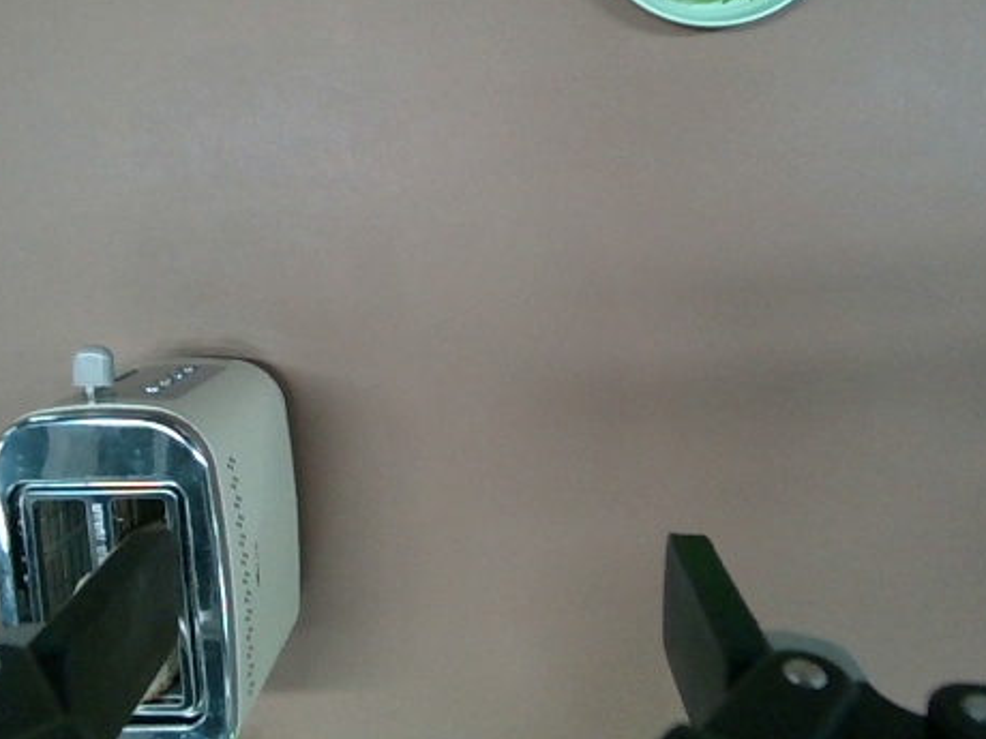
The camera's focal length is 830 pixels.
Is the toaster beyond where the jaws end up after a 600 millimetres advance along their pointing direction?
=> no
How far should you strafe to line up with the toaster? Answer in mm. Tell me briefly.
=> That's 173 millimetres to the left.
